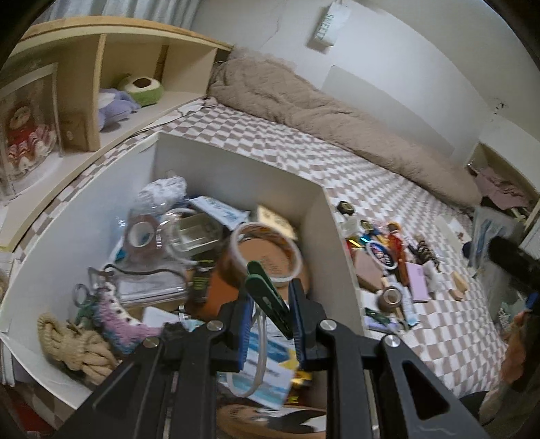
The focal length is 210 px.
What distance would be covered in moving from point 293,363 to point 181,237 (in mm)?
180

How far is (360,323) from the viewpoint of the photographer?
0.478ft

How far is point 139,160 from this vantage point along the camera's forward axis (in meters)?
0.228

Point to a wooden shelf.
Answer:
(100,83)

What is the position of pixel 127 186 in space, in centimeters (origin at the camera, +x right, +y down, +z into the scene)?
(-17.6, -4.4, 21.6)

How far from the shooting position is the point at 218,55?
0.820 metres

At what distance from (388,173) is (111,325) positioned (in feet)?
3.862

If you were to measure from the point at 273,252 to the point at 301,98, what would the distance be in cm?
90.0

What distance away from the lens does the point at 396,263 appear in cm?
38.3

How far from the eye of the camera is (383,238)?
47.8 cm

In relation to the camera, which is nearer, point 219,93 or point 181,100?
point 181,100

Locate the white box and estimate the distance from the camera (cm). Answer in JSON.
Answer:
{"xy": [316, 216], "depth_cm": 29.8}

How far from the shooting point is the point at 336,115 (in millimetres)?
946

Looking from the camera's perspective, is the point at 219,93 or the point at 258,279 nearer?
the point at 258,279

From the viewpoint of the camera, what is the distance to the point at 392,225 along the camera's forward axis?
1.632 feet

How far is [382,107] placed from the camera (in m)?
1.072

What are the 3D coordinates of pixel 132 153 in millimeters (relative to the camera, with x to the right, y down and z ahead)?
(-162, -81, 203)

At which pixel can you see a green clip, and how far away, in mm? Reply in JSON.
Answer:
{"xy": [266, 292], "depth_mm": 98}

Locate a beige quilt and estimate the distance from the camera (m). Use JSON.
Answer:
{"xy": [340, 110], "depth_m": 0.958}

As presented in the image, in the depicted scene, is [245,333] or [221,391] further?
[221,391]

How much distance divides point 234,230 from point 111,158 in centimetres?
33.9

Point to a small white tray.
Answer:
(453, 230)
